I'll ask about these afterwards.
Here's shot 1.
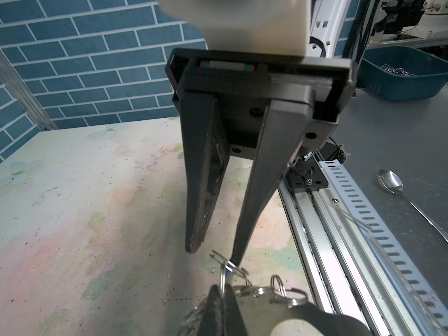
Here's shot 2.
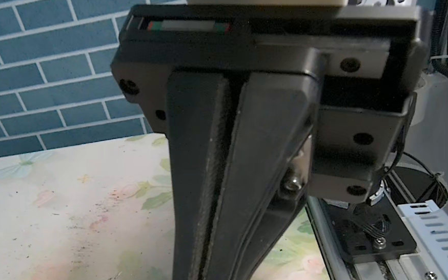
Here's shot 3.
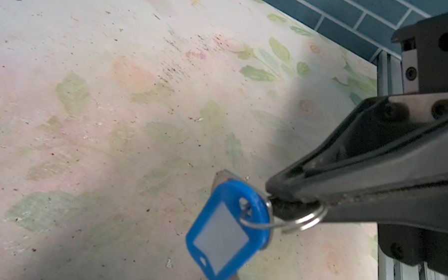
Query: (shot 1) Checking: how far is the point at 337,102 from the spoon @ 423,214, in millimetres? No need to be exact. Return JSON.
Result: {"result_mm": 324}
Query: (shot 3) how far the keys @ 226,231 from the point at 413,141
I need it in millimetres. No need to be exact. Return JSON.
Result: {"result_mm": 62}
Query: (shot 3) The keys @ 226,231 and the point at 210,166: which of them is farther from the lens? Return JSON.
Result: {"result": "point at 210,166"}
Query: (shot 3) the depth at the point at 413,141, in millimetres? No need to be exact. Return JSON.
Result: {"result_mm": 98}
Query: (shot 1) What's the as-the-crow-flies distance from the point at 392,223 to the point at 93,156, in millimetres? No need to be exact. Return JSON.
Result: {"result_mm": 639}
